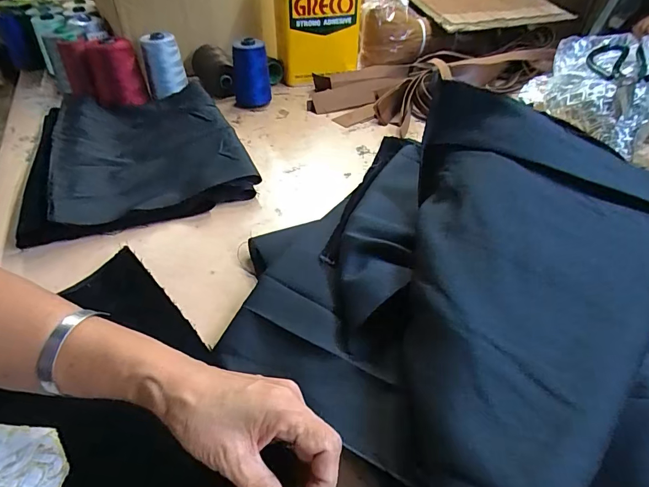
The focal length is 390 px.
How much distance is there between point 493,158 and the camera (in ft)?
1.183

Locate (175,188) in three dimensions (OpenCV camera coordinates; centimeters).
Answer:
(-19.3, -7.1, 50.3)

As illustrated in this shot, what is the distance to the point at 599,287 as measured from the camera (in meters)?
0.273

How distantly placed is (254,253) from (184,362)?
0.617 ft

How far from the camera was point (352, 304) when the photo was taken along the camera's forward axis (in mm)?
334

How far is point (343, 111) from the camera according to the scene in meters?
0.712

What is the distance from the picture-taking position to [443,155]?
0.391 meters

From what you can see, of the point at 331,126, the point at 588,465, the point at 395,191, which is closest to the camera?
the point at 588,465

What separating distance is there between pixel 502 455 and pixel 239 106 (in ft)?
2.230

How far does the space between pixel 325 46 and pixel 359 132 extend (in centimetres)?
21.5

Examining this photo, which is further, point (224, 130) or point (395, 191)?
point (224, 130)

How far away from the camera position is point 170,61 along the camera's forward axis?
2.189 ft

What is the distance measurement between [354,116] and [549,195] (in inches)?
16.97

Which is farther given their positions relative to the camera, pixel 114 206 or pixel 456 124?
pixel 114 206

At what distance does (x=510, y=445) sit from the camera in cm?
21.7

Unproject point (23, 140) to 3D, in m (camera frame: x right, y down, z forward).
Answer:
(-0.461, -0.158, 0.594)

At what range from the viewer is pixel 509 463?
21.1 centimetres

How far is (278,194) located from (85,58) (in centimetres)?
41.3

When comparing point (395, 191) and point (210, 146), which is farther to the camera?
point (210, 146)

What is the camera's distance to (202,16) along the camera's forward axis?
2.399ft

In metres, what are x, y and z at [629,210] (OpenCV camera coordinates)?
(0.243, -0.027, 0.314)

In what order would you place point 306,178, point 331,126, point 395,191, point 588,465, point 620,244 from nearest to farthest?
point 588,465 → point 620,244 → point 395,191 → point 306,178 → point 331,126

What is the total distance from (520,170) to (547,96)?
16.09 inches
